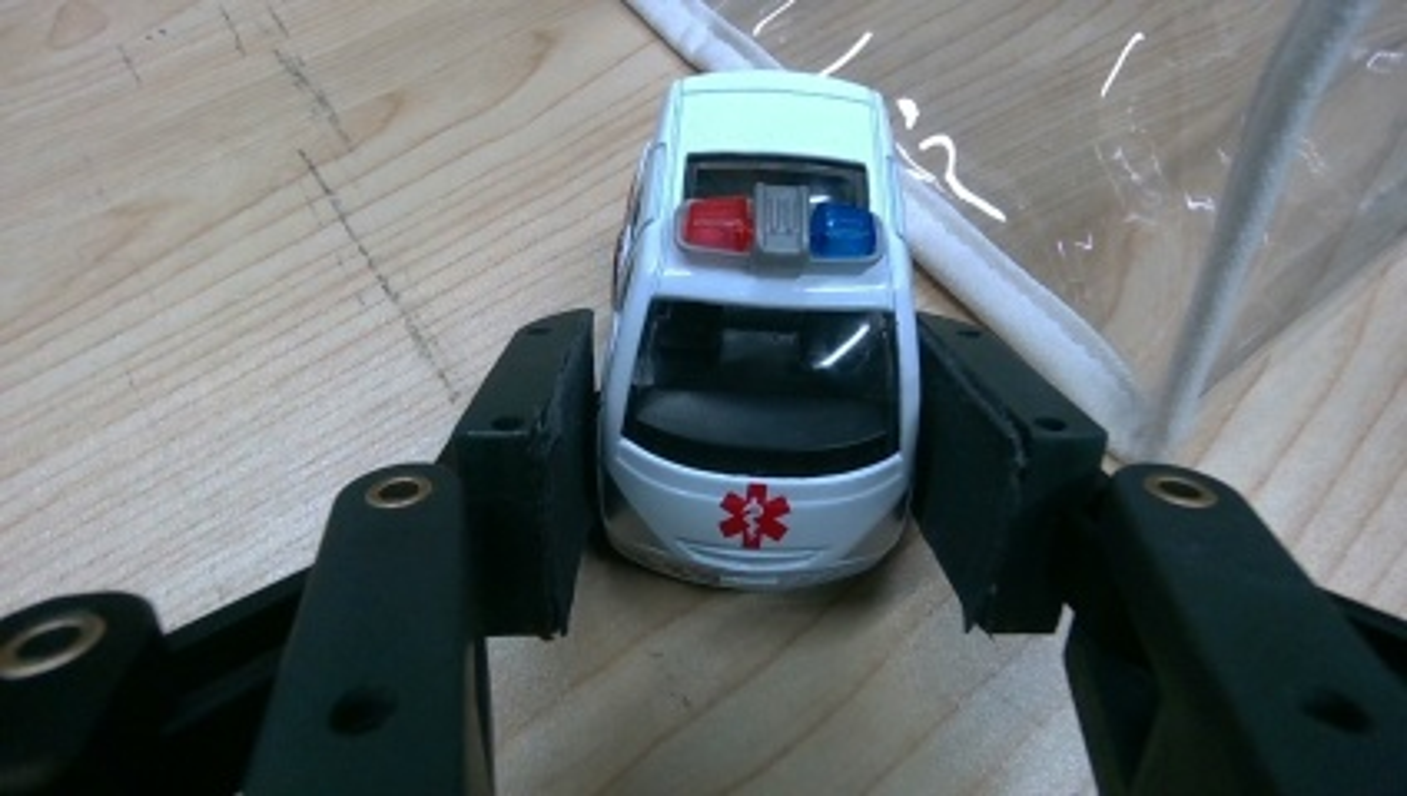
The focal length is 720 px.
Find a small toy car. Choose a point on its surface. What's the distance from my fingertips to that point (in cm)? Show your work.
Where the fingertips would meet: at (735, 366), depth: about 10.8 cm
Small toy car: at (758, 376), depth: about 8.7 cm
Forward = object depth - fingertip depth = 8.7 - 10.8 = -2.1 cm
Right of the fingertips: about 0.2 cm
Down from the fingertips: about 0.2 cm
Straight-line distance = sqrt(forward^2 + right^2 + down^2) = sqrt((-2.1)^2 + 0.2^2 + 0.2^2) = 2.1 cm
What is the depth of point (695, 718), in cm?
9.3
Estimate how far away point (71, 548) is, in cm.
10.1
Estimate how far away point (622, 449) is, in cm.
8.6
